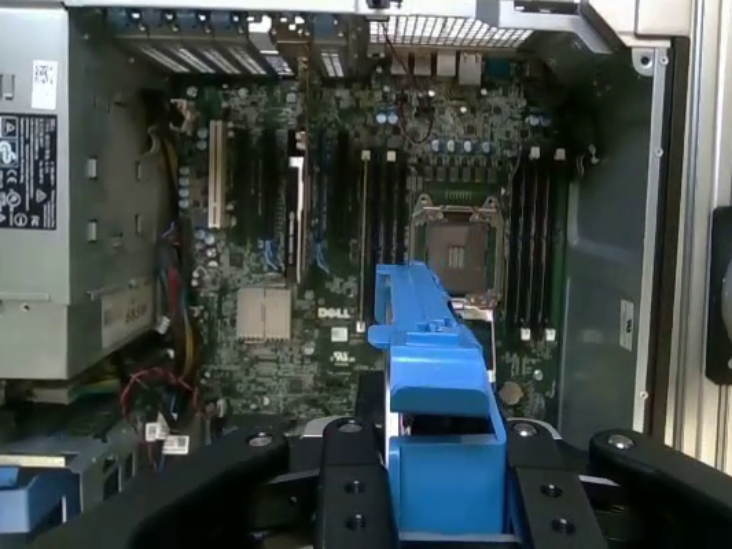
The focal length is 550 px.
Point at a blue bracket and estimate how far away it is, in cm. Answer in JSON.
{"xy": [445, 476], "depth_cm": 10.4}
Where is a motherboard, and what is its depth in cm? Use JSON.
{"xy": [463, 179], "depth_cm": 44.8}
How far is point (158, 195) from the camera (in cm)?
42.8
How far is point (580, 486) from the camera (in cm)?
9.4
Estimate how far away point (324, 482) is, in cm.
9.6
